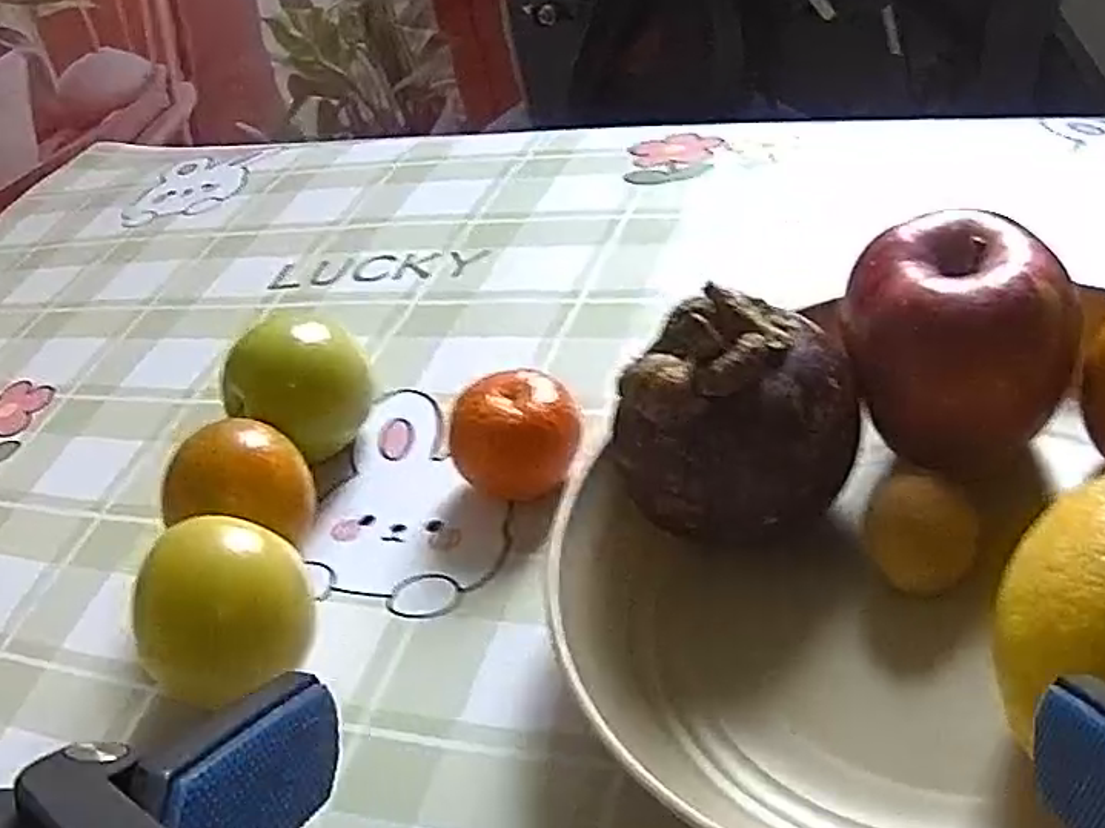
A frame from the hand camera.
Left/right direction to push the red apple to the green fruit at column 297, row 383: left.
For the tangerine to get to the red apple, it must be dragged across the image to the right.
The translation of the tangerine at column 512, row 437 that puts it where the dark mangosteen at column 735, row 417 is, in camera coordinates, is 2 inches right, 0 inches up and 2 inches back.
For the beige plate at column 812, row 775 to end up where the orange fruit at column 240, row 478 is, the camera-frame move is 6 inches left, 2 inches up and 2 inches forward.
The horizontal direction the tangerine must move in the image to reach the yellow-green fruit at column 220, row 609 is left.
Vertical direction in the photo, the red apple to the orange fruit at column 240, row 478: down.
